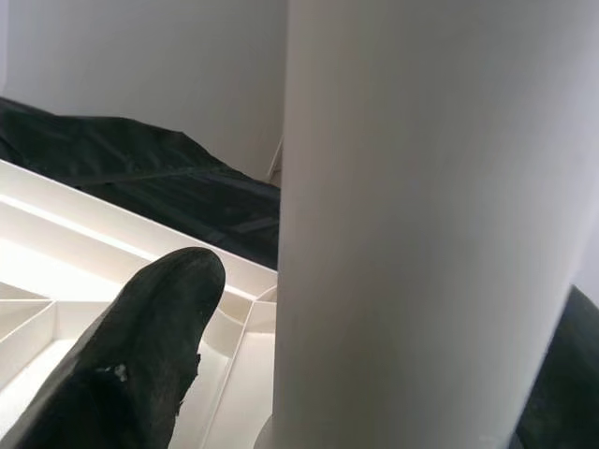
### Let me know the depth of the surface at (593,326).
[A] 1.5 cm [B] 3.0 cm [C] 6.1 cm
C

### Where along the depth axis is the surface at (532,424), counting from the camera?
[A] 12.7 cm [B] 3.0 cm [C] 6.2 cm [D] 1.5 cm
C

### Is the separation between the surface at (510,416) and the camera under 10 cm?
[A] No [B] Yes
B

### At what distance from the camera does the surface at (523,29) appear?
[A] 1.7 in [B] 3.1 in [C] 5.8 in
A

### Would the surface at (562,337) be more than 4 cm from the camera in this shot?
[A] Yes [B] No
A

